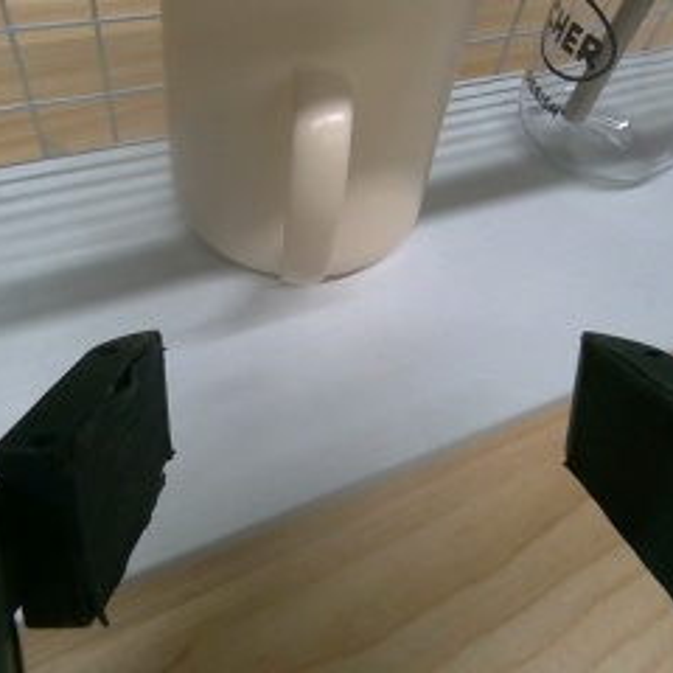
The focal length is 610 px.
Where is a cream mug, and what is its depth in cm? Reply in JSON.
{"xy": [309, 79], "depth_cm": 13.5}
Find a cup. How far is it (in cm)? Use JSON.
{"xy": [640, 63], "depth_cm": 19.9}
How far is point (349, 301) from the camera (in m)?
0.194
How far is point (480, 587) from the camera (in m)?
0.162
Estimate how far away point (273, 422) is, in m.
0.167
